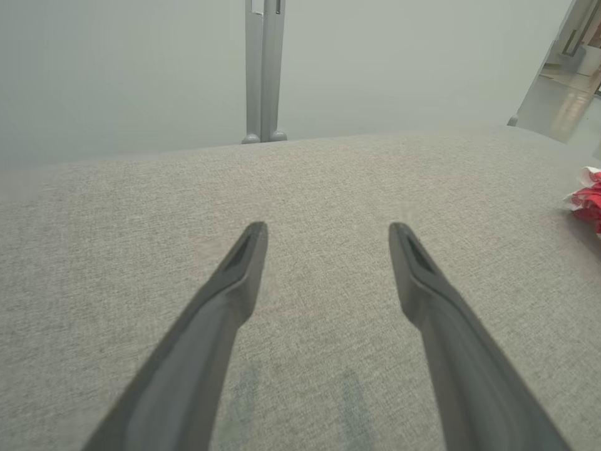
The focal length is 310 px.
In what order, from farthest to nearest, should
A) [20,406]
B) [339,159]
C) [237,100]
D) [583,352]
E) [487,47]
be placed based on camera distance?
[487,47] > [237,100] > [339,159] > [583,352] > [20,406]

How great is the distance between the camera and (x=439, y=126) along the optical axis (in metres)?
0.87

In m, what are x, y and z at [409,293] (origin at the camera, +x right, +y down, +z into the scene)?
(0.030, 0.019, 0.082)

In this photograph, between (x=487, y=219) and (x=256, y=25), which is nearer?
(x=487, y=219)

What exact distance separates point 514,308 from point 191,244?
21.3 centimetres

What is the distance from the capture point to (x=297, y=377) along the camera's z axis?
14.5cm

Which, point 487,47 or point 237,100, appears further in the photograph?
point 487,47

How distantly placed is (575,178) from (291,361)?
432mm

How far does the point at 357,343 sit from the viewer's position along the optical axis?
6.28 inches

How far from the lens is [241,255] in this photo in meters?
0.09

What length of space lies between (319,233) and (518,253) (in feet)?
0.51

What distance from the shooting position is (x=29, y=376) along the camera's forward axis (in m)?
0.14

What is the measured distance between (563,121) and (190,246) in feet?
9.38

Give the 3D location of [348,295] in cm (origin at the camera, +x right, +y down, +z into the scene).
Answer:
(2.9, 4.2, 18.2)

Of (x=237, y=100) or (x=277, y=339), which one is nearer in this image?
(x=277, y=339)

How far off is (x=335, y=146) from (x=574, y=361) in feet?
0.94

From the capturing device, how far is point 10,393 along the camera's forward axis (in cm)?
13.0

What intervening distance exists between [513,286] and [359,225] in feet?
0.37

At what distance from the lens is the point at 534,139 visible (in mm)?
479

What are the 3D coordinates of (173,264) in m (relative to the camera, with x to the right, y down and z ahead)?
(-0.077, 0.023, 0.190)

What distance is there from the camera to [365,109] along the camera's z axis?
726mm

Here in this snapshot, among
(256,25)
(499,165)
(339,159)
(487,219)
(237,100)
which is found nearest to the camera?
(487,219)

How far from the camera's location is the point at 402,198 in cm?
26.5
